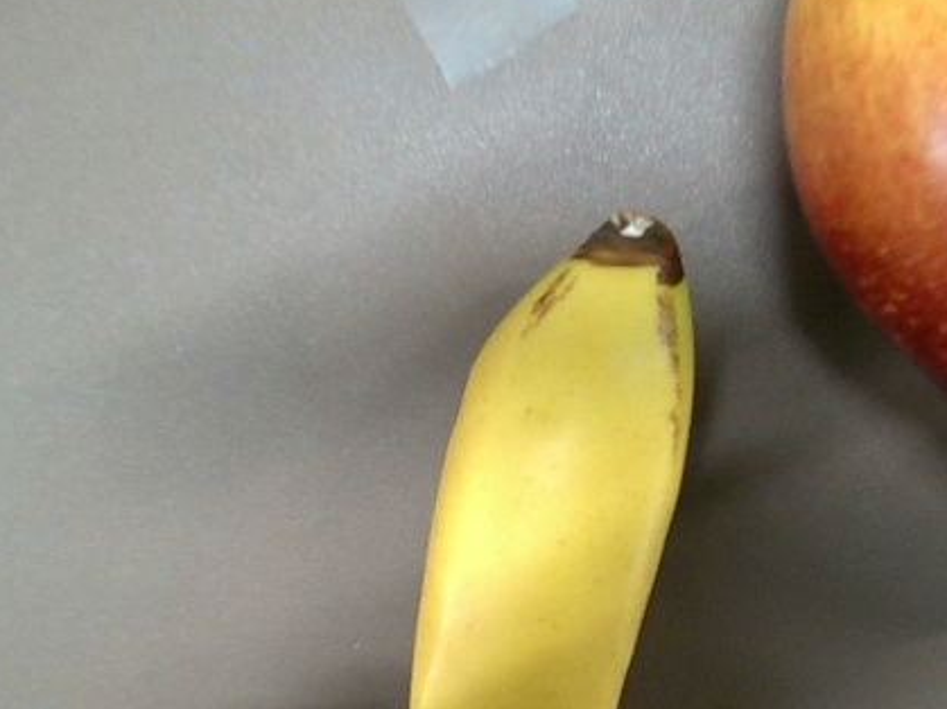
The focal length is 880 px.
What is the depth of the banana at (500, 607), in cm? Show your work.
True size ≈ 3.1 cm
Endpoints: (423, 593), (636, 634)
Size in the image = √((636 − 423)² + (634 − 593)²) = 217 px
Distance = focal length × true size ÷ size in the image = 880 × 3.1 ÷ 217 = 12.6 cm
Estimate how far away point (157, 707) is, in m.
0.174
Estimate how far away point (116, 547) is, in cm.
16.4
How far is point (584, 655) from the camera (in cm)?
12.6
